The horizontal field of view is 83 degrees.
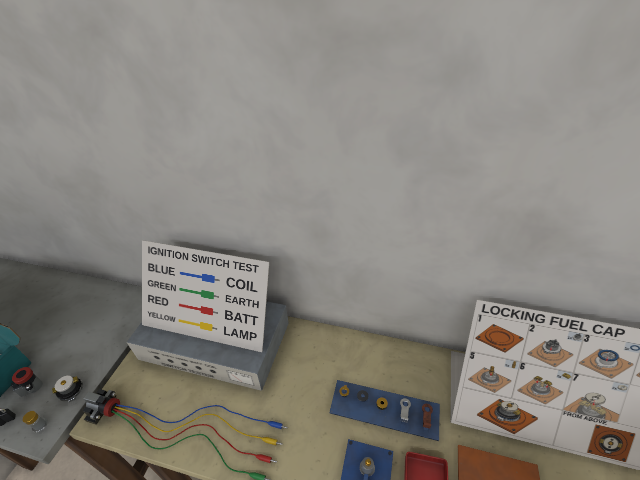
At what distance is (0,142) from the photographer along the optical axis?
921 mm

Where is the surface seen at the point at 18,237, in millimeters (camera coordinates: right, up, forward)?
(-991, 8, 1198)

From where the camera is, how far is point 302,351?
38.93 inches

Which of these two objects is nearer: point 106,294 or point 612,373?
point 612,373

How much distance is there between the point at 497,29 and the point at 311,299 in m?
0.732

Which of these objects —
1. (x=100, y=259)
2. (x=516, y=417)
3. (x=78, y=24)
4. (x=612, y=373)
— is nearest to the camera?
(x=78, y=24)

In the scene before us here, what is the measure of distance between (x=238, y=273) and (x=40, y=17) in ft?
2.027

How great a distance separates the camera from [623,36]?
0.477 metres

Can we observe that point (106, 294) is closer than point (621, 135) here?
No

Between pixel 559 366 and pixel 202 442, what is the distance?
78.8 centimetres

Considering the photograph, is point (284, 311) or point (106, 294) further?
point (106, 294)

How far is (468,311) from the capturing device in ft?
2.893

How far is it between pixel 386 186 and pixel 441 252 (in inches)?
7.85

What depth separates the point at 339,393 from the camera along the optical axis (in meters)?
0.892

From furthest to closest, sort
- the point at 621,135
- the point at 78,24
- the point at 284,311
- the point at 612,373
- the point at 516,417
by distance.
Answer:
the point at 284,311 > the point at 516,417 > the point at 612,373 > the point at 78,24 > the point at 621,135

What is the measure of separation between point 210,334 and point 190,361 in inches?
3.10

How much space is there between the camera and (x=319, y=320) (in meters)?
1.065

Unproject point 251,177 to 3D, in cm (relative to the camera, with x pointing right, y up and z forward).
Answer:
(-14.8, 13.5, 78.7)

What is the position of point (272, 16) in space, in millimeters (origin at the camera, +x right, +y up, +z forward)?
(-74, 349, 570)

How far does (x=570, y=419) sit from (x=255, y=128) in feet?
2.904

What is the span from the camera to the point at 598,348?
2.395ft

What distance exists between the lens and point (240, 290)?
875mm

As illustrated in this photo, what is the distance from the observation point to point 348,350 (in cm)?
98.7
